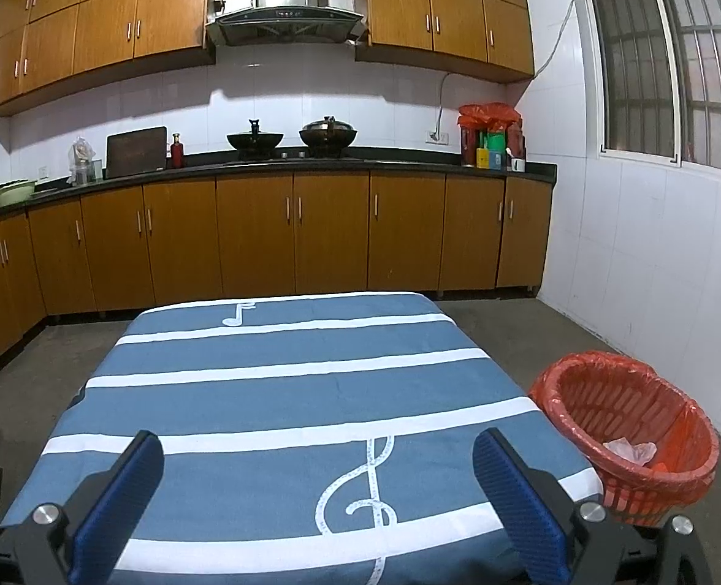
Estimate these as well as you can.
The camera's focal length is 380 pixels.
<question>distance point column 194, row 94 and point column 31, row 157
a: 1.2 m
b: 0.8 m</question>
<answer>a</answer>
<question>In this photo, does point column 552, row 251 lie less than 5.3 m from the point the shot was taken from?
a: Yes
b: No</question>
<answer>a</answer>
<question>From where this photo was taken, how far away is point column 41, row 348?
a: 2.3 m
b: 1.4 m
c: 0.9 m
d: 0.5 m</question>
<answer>b</answer>
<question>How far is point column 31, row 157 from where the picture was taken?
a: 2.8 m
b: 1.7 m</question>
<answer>b</answer>
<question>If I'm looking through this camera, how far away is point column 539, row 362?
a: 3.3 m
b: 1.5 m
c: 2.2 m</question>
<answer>b</answer>
